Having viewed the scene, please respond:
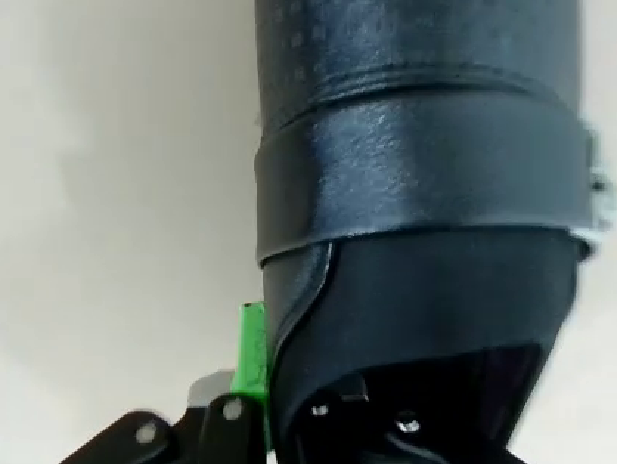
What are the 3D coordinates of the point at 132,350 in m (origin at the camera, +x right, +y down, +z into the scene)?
(-0.076, 0.052, 0.221)

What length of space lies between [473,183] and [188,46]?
101 millimetres

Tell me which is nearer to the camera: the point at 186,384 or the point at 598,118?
the point at 598,118

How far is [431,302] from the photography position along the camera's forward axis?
0.285ft

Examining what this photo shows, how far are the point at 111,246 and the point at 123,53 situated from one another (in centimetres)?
7.3

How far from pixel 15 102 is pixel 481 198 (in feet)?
0.473

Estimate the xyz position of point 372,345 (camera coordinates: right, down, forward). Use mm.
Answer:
(11, 19, 90)

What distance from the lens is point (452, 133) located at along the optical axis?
0.083m

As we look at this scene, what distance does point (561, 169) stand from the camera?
88 millimetres

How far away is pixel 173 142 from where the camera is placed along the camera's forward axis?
166mm

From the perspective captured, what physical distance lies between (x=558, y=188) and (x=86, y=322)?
189 mm

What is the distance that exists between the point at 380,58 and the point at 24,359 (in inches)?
8.53

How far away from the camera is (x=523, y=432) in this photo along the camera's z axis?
29.5 cm

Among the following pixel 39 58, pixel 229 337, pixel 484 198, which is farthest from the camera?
pixel 229 337

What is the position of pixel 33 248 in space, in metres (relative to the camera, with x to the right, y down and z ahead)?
(-0.104, 0.007, 0.185)

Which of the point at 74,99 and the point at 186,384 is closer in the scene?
the point at 74,99

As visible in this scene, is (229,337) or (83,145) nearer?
(83,145)

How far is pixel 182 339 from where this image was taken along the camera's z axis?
219mm

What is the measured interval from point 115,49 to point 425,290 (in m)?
0.116

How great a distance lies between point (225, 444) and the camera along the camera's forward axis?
0.309 ft

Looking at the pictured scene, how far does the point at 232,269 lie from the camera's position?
199 millimetres

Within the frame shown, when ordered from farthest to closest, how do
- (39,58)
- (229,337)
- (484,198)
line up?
(229,337) > (39,58) > (484,198)

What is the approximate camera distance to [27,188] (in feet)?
0.556
